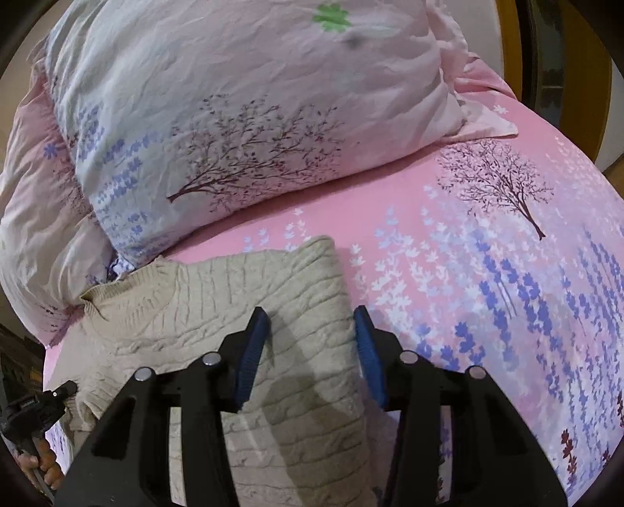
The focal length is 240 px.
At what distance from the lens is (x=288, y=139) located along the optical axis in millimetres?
144

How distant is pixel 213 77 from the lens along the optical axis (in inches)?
4.24

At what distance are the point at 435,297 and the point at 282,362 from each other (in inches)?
3.49

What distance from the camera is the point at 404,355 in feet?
0.247

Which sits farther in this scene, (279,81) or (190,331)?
(190,331)

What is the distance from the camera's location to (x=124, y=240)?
0.196 metres

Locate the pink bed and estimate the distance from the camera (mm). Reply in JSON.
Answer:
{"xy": [488, 273], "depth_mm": 112}

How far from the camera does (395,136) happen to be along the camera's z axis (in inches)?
6.07

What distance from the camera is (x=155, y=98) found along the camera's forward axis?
0.109 metres

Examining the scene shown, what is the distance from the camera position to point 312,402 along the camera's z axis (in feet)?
0.318

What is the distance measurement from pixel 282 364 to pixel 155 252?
18.9cm

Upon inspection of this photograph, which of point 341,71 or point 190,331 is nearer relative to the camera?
point 341,71

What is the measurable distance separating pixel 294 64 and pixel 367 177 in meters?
0.106

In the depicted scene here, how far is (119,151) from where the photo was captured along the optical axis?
132mm

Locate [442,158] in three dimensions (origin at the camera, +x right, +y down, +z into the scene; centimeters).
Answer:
(11.2, -8.2, 17.1)

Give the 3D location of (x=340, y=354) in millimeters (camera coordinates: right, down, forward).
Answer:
(13, 46, 104)

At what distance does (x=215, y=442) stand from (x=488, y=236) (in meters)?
0.170

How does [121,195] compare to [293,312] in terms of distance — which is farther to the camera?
[121,195]
